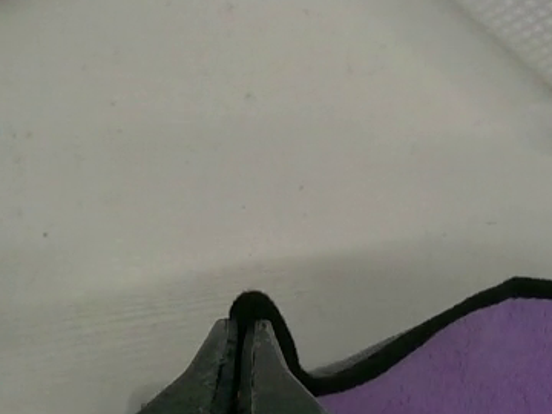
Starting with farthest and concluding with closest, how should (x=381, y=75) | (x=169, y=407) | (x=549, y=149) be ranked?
(x=549, y=149) > (x=381, y=75) > (x=169, y=407)

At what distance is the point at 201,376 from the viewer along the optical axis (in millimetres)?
104

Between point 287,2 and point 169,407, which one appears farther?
point 287,2

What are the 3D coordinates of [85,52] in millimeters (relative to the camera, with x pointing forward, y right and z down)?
(366, -116, -93)

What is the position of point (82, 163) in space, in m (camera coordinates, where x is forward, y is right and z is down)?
(0.346, -0.112, -0.025)

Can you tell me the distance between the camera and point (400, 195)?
42.7 cm

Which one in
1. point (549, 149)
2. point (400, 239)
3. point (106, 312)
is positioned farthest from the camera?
point (549, 149)

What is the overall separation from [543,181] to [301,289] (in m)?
0.243

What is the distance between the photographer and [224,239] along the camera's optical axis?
0.366 metres

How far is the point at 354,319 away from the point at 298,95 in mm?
158

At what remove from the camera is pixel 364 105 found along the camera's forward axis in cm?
43.8

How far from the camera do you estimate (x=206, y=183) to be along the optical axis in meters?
0.373

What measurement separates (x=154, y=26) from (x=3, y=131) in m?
0.118

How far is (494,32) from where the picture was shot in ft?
1.645

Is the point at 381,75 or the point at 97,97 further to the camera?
the point at 381,75

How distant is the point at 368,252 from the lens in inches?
15.92

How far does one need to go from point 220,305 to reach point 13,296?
0.114 metres

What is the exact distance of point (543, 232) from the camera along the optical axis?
472 mm

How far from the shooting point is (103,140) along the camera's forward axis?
0.355 m

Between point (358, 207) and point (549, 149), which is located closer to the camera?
point (358, 207)

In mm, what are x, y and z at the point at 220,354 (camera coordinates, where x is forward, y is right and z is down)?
(116, -11, 29)

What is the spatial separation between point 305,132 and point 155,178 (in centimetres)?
11.1

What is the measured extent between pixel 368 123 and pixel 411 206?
67 mm
